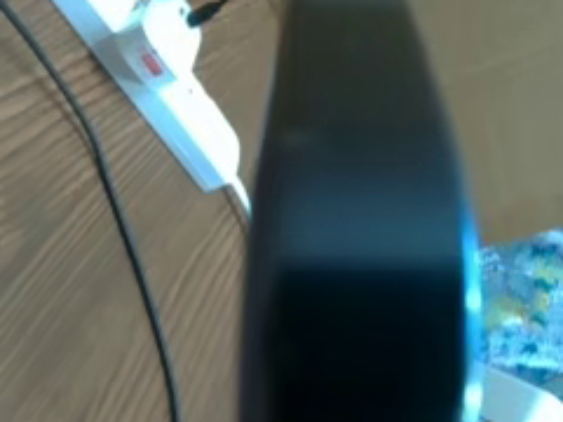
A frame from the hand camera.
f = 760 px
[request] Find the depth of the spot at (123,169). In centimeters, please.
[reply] Roughly 51.3 cm.
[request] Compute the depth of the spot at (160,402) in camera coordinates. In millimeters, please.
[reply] Roughly 470 mm.
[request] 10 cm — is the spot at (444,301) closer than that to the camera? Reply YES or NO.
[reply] YES.
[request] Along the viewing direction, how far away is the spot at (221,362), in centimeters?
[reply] Roughly 55.0 cm.
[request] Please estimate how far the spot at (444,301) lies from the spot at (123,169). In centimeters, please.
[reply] Roughly 47.9 cm.
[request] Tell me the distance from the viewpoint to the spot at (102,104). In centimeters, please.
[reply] Roughly 51.4 cm.
